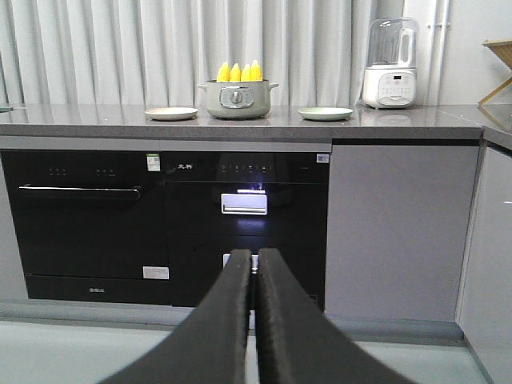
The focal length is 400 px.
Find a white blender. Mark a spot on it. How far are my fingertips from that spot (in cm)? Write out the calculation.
Where the fingertips would meet: pixel (257, 279), depth ≈ 12.0 cm
White blender: pixel (390, 65), depth ≈ 167.6 cm
Forward = object depth - fingertip depth = 167.6 - 12.0 = 155.6 cm
Right of the fingertips ≈ 55.6 cm
Down from the fingertips ≈ -51.2 cm
Straight-line distance = √(forward² + right² + down²) = √(155.6² + 55.6² + (-51.2)²) = 173.0 cm
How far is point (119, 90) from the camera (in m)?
2.01
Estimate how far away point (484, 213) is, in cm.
125.2
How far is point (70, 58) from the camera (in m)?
2.01
